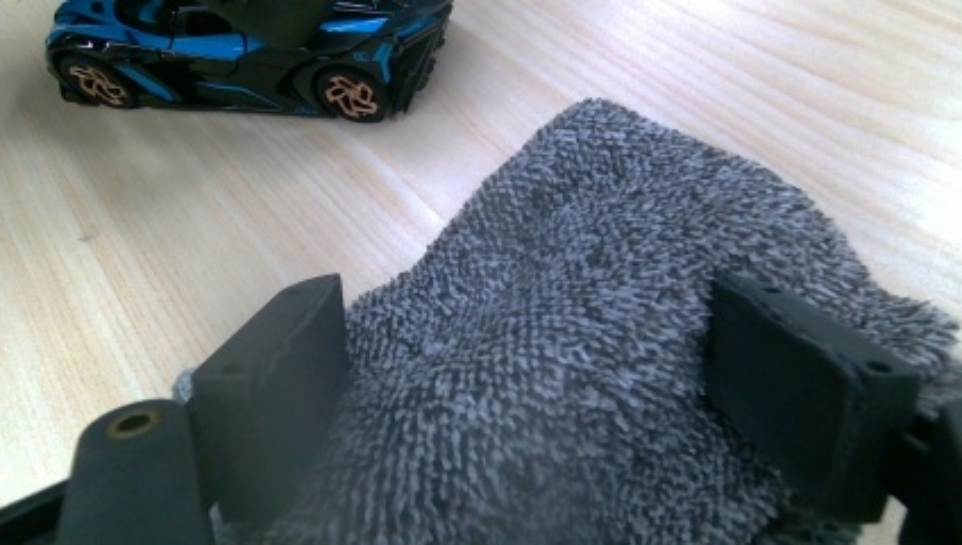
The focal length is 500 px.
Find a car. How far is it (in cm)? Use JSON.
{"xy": [243, 53], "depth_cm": 14.6}
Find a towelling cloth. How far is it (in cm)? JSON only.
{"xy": [591, 341], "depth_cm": 7.6}
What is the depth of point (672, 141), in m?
0.101
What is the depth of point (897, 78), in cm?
15.5
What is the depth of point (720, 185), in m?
0.093
